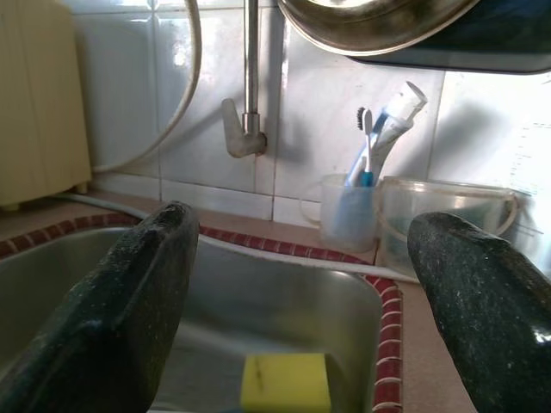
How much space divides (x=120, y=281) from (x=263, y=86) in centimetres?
42.3

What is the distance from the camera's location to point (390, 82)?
0.400 metres

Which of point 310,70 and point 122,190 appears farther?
point 122,190

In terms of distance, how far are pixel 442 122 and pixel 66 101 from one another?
508 mm

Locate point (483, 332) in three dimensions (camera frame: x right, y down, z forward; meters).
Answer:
(0.041, 0.026, 0.068)

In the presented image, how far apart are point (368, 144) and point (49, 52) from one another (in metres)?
0.439

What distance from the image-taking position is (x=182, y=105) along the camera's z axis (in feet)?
1.484

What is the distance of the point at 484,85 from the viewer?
36.9 cm

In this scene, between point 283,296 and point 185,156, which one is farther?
point 185,156

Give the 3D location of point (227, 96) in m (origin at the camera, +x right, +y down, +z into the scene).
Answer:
(-0.066, -0.143, 0.470)

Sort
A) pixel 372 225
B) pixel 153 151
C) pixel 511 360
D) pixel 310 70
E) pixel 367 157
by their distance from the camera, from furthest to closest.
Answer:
1. pixel 153 151
2. pixel 310 70
3. pixel 372 225
4. pixel 367 157
5. pixel 511 360

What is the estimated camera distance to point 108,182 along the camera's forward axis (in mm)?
573

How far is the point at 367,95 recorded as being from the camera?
411 mm

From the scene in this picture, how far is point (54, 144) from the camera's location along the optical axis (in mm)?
483

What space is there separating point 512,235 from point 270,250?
0.246 m

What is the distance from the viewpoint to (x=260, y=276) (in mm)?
411

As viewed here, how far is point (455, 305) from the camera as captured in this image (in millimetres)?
78

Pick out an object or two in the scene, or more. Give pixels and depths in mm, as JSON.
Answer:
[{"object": "yellow sponge", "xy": [283, 382], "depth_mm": 375}]
